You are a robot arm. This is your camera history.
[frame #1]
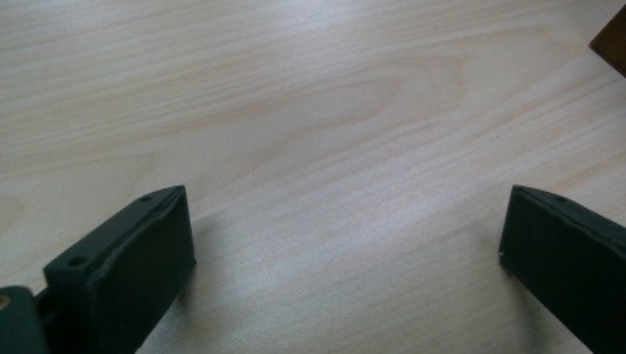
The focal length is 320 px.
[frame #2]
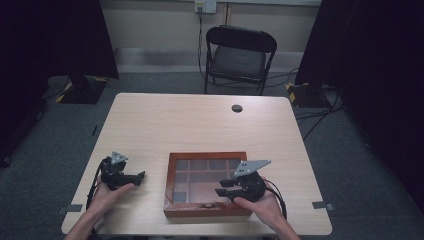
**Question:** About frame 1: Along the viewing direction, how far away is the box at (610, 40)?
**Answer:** 13 centimeters

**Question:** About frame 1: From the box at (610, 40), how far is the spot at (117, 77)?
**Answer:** 20 centimeters

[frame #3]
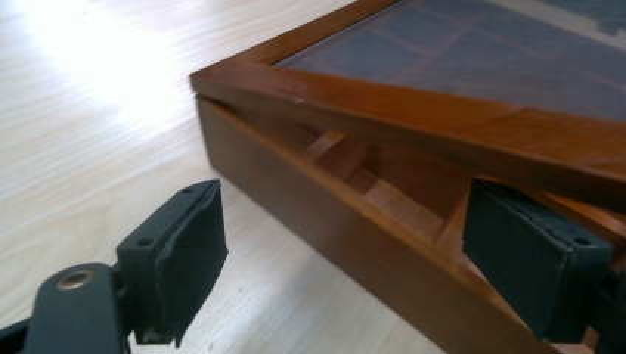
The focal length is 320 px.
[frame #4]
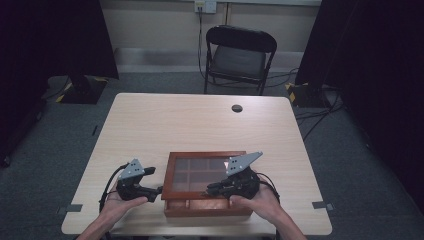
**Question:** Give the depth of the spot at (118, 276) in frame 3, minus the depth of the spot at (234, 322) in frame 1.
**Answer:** -3 centimeters

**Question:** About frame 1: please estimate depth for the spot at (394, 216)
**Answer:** 10 centimeters

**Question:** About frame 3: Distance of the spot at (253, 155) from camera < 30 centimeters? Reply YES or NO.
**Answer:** YES

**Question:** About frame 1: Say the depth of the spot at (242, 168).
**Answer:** 11 centimeters

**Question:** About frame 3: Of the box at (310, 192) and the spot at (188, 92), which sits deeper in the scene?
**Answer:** the spot at (188, 92)

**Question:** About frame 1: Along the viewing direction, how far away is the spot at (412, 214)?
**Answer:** 10 centimeters

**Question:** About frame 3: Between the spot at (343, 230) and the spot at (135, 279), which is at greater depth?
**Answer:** the spot at (343, 230)

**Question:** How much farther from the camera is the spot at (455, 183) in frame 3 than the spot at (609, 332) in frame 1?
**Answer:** 11 centimeters

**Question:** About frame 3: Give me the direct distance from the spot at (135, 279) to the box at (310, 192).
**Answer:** 8 centimeters

